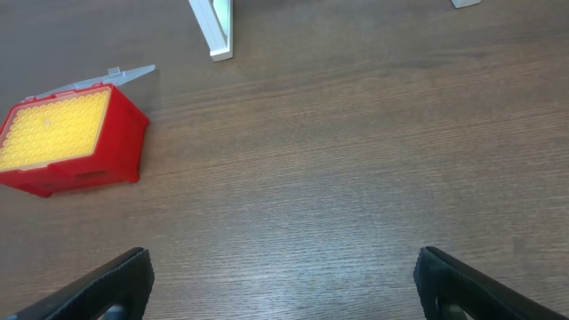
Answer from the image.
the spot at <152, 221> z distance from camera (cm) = 28
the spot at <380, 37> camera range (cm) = 32
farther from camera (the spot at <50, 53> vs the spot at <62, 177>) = spot at <50, 53>
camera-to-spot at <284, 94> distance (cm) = 31
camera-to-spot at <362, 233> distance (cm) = 23
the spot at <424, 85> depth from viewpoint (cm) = 28
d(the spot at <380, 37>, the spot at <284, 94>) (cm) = 13
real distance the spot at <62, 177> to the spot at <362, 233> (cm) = 28
